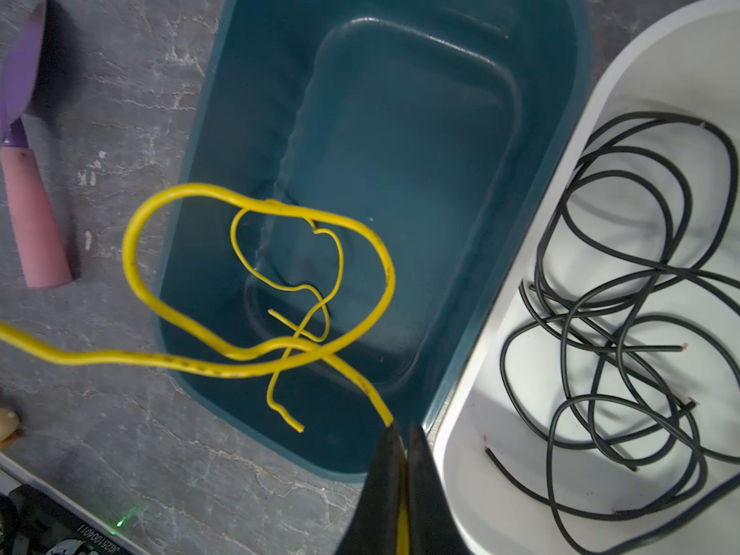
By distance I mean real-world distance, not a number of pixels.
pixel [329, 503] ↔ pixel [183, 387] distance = 14.5 centimetres
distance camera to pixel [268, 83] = 18.1 centimetres
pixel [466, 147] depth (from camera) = 18.2 centimetres
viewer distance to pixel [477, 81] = 17.4 centimetres
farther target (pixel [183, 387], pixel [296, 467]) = Pixel [296, 467]
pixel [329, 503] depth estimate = 25.2 centimetres
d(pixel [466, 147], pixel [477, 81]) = 3.6 centimetres
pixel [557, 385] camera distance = 18.6 centimetres
